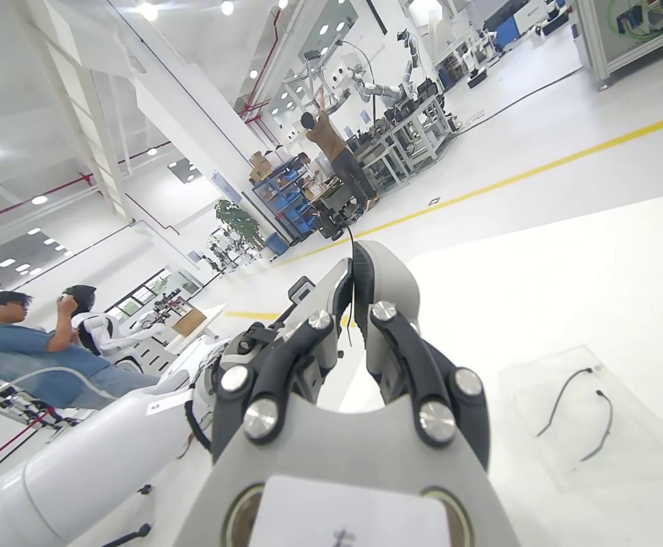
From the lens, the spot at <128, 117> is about 4.587 m away.
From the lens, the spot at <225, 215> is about 5.394 m away.
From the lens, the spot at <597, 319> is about 0.286 m away.
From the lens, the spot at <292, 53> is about 5.390 m away.
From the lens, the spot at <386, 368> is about 0.081 m away.
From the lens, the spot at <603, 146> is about 1.542 m away.
